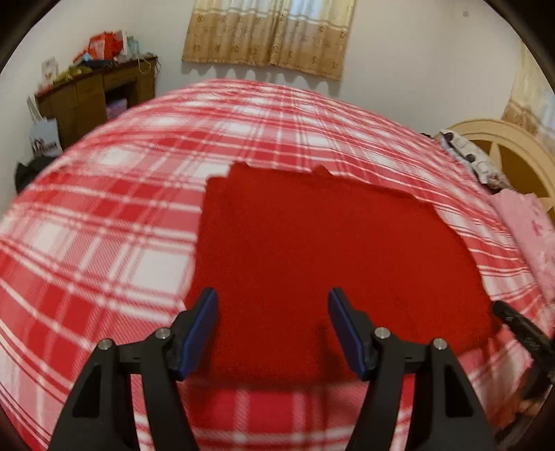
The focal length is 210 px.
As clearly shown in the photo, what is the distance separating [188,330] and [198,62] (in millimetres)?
2242

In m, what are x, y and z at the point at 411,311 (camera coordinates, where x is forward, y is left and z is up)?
(0.153, -0.126, -0.067)

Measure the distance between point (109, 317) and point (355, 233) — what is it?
9.56 inches

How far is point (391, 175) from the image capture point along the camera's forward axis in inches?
14.88

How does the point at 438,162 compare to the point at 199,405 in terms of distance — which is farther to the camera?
the point at 438,162

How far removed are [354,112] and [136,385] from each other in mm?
1132

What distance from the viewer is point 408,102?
1518mm

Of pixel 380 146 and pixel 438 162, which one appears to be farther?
pixel 438 162

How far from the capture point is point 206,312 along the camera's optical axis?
9.6 cm

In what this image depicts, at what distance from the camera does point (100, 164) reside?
9.16 inches

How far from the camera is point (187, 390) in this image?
4.06 inches

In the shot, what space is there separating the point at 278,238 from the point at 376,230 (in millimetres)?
119

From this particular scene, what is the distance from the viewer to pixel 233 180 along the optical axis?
9.31 inches

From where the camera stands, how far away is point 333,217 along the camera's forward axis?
22.3 centimetres

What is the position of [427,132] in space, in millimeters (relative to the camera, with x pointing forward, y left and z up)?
(1675, -1745, 1174)

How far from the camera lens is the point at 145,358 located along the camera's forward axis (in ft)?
0.19

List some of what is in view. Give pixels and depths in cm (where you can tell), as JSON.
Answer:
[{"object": "plaid bedsheet", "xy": [103, 243], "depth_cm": 16.2}, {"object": "desk", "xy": [93, 90]}]

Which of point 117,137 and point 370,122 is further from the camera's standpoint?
point 370,122
